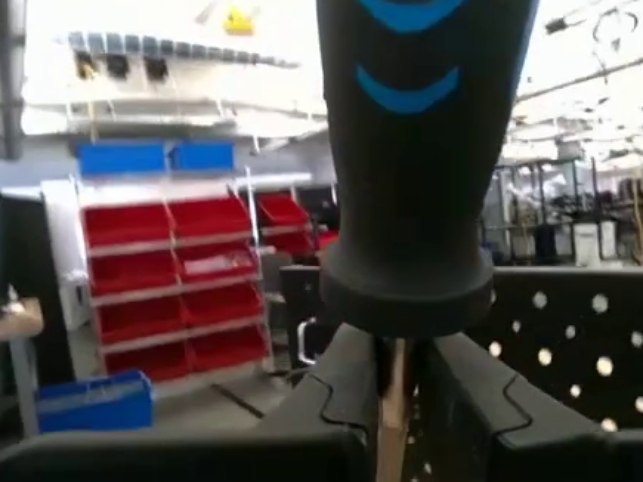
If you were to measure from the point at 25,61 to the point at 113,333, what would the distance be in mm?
1703

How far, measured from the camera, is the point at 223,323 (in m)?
3.548

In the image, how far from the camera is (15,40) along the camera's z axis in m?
2.418

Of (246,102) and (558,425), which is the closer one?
(558,425)

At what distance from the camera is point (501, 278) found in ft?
0.800

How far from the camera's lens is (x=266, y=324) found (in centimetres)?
369.5

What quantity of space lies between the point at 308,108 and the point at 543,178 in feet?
7.753

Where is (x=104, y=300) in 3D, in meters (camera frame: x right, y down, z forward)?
(-1.433, 0.399, 3.237)

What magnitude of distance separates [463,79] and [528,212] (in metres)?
4.746

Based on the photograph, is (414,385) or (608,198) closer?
(414,385)

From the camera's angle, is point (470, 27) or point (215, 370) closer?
point (470, 27)

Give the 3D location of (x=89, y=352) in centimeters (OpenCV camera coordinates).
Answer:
(-163.0, 78.9, 343.9)

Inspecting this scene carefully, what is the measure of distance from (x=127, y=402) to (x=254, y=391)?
1.327 metres

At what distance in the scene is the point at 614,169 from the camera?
13.042 feet

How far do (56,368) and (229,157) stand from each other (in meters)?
1.922

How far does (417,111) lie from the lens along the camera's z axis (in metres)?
0.069

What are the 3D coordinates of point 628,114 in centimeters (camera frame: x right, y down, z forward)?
(259.1, -106.5, 384.7)

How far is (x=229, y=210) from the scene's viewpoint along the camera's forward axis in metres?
3.674

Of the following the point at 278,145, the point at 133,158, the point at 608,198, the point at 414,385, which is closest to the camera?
the point at 414,385

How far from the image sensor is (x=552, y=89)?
13.919 feet

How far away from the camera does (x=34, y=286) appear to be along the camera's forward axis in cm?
342.5

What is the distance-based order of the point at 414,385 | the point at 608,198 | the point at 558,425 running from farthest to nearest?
the point at 608,198, the point at 414,385, the point at 558,425
